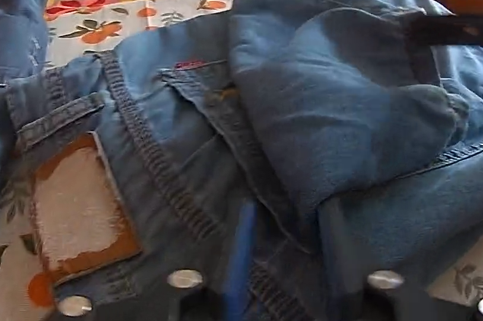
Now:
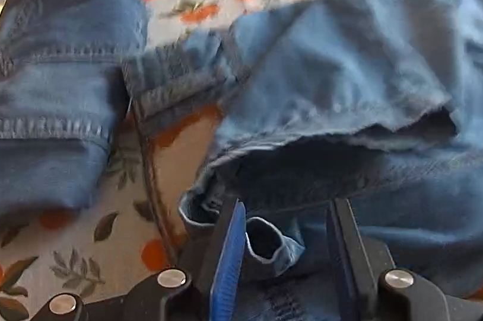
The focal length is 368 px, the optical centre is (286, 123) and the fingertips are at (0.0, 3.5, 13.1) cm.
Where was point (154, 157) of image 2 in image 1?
[35, 189]
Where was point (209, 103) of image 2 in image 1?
[88, 131]
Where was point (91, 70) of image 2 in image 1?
out of view
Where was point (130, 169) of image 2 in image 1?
[19, 199]
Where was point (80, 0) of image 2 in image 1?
out of view
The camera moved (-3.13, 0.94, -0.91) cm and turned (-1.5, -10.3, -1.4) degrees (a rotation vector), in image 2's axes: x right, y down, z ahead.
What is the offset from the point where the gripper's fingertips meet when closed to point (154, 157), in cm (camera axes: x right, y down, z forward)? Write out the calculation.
In image 1: (35, 189)
Lens distortion: too large to triangulate
Depth by eye ≈ 19.3 cm
Right of the camera ≈ -7.2 cm
Down from the camera ≈ 1.9 cm
From the fingertips = (right, down, depth) - fingertips = (-7.2, 1.9, 19.3) - (0.0, 3.5, 13.1) = (-7.2, -1.6, 6.2) cm
If I closed now, would that point be between the fingertips? no
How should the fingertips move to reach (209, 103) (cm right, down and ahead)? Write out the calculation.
In image 1: (88, 131)
Lens distortion: too large to triangulate
Depth by eye ≈ 20.1 cm
Right of the camera = (x - centre x) · depth / focal length = (209 - 286) · 20.1 / 368 = -4.2 cm
Down from the camera = (y - centre y) · depth / focal length = (103 - 123) · 20.1 / 368 = -1.1 cm
From the fingertips = (right, down, depth) - fingertips = (-4.2, -1.1, 20.1) - (0.0, 3.5, 13.1) = (-4.2, -4.6, 7.0) cm
If I closed now, would that point be between the fingertips? no
